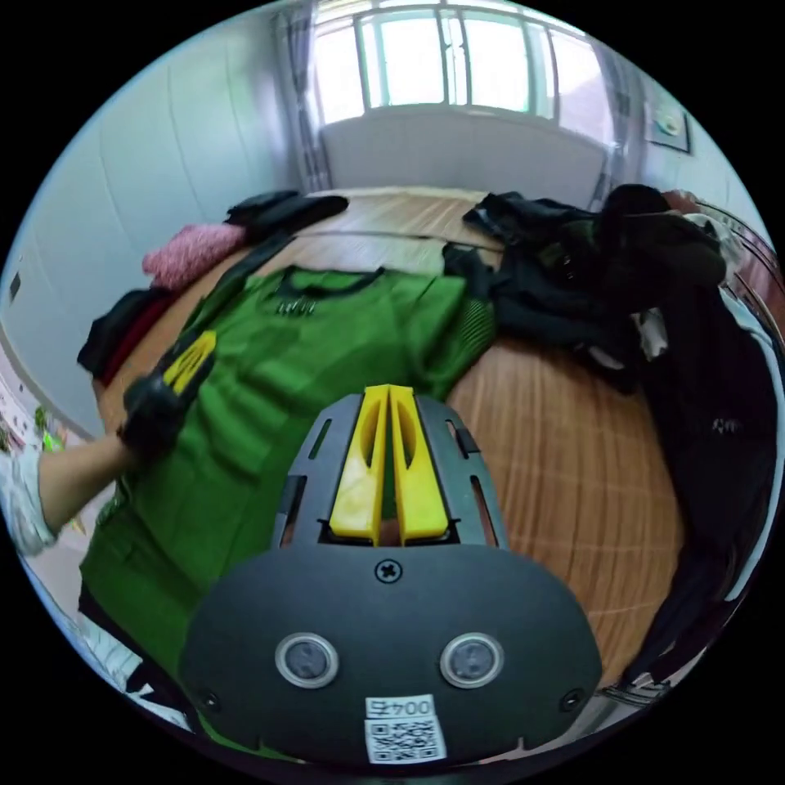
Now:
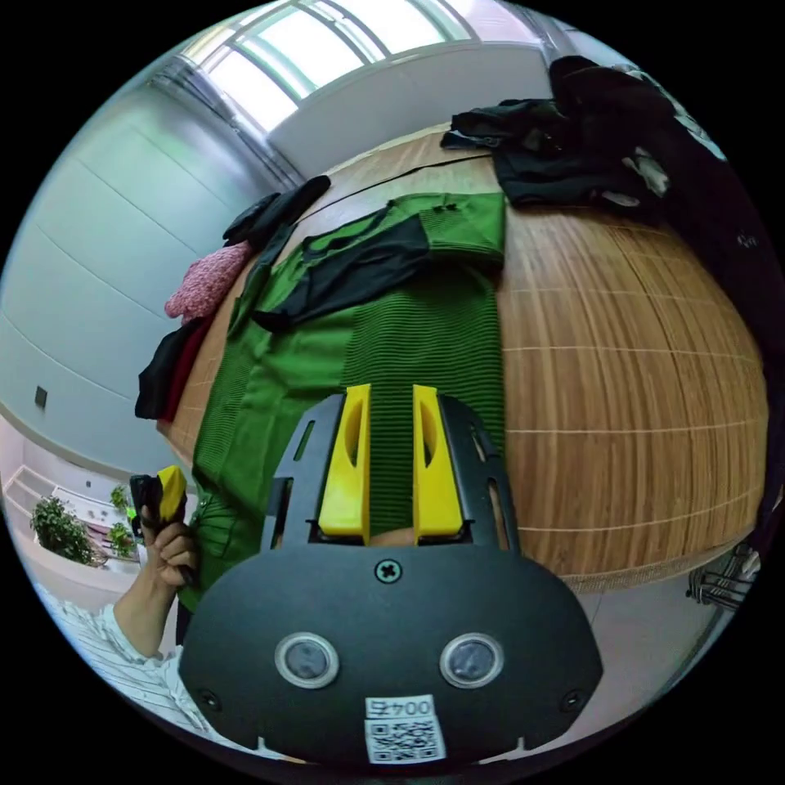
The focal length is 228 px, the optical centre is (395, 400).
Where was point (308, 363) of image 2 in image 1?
[235, 426]
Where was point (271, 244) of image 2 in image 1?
[262, 246]
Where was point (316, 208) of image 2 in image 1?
[319, 230]
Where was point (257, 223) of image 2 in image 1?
[263, 216]
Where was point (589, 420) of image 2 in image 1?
hidden
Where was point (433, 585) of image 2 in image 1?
on the gripper
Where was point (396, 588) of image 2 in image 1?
on the gripper
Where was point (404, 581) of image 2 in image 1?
on the gripper
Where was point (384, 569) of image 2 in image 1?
on the gripper
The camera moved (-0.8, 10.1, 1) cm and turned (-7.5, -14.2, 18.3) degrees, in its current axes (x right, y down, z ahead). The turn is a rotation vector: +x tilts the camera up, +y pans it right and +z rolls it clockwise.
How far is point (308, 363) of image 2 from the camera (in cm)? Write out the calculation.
Same point in image 1: (235, 426)
Lens distortion: too large to triangulate
Depth ≈ 29.3 cm
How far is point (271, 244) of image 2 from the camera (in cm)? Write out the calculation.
Same point in image 1: (262, 246)
Lens distortion: too large to triangulate
Depth ≈ 61.3 cm
